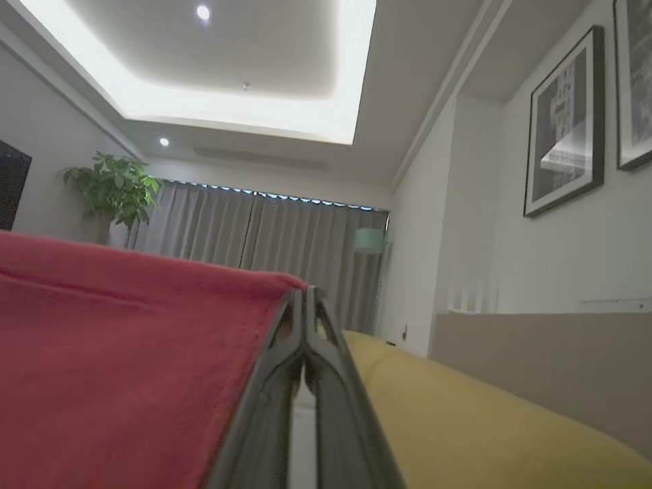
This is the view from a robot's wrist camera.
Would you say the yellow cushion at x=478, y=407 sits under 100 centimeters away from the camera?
yes

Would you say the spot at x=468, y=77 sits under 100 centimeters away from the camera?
no

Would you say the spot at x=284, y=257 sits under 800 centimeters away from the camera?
yes

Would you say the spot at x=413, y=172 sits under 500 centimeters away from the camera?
yes

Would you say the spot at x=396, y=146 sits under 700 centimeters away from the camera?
yes

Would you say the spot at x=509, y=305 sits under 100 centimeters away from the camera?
no

